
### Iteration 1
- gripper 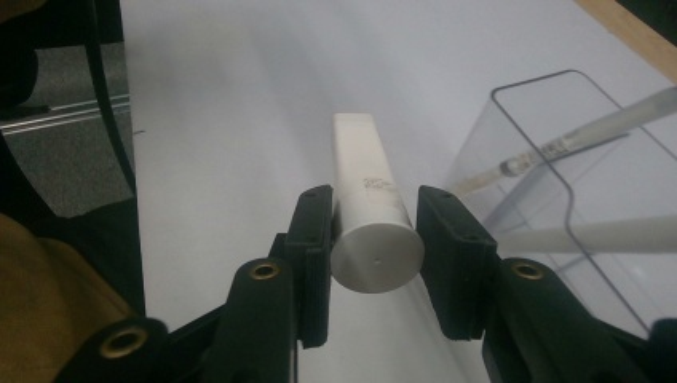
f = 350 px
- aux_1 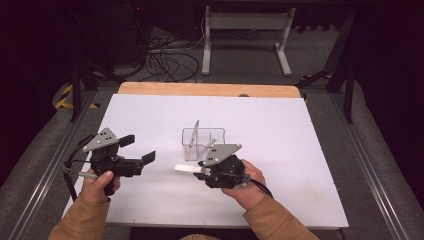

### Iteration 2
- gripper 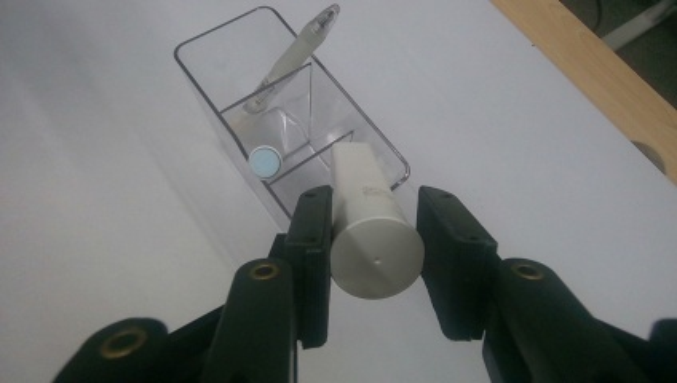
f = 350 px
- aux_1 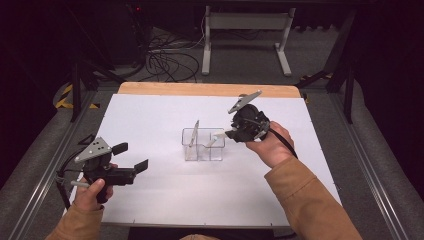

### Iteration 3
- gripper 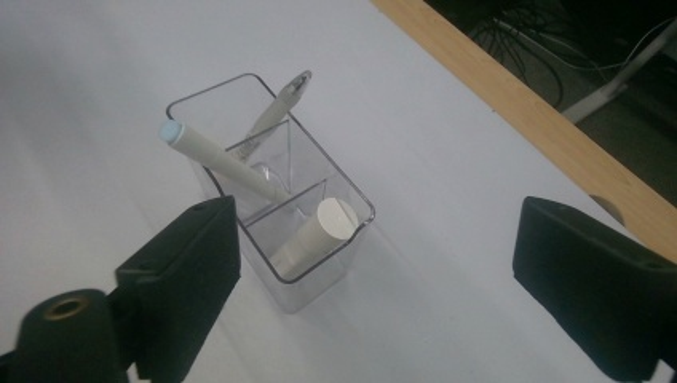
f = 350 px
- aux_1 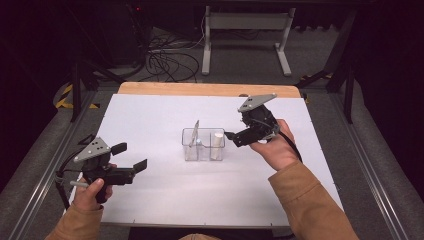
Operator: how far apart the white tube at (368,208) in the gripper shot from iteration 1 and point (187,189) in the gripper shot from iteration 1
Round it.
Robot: 19 cm
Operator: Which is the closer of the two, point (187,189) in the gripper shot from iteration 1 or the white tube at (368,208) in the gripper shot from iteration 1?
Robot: the white tube at (368,208) in the gripper shot from iteration 1
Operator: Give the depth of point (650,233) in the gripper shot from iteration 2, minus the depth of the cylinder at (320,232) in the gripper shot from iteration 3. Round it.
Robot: 9 cm
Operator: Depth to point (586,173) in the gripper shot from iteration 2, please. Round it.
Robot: 30 cm
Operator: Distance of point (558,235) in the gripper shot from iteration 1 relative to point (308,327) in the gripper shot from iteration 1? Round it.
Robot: 13 cm
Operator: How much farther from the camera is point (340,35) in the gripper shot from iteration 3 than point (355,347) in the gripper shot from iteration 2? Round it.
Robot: 18 cm
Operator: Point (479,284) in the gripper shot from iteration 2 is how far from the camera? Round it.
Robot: 7 cm
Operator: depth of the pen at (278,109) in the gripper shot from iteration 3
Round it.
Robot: 21 cm
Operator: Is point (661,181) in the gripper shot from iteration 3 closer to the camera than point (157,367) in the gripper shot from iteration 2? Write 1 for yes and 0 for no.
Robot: 0
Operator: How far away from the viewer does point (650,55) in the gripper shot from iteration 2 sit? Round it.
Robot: 129 cm
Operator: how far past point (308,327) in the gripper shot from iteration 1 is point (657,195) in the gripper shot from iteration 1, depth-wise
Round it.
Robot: 9 cm
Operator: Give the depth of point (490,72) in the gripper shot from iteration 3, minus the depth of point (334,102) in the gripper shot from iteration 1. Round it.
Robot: 15 cm
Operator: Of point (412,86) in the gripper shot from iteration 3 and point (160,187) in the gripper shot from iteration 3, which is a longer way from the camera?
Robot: point (412,86) in the gripper shot from iteration 3
